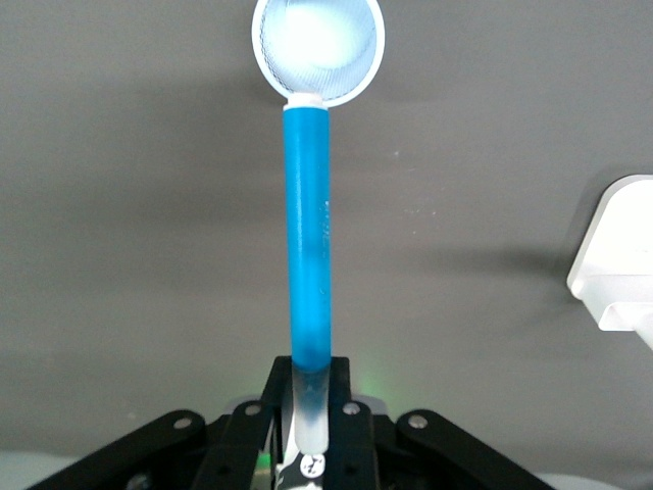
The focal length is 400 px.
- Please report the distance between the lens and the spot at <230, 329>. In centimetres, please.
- Looks like 59.4 cm.
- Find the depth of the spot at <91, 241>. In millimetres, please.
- It's 511 mm away.
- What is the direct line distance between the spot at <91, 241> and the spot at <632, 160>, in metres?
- I get 0.637 m.
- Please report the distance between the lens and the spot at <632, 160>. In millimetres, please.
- That's 404 mm.
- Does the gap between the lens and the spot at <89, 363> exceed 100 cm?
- No.
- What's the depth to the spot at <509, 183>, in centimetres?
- Estimated at 42.8 cm.
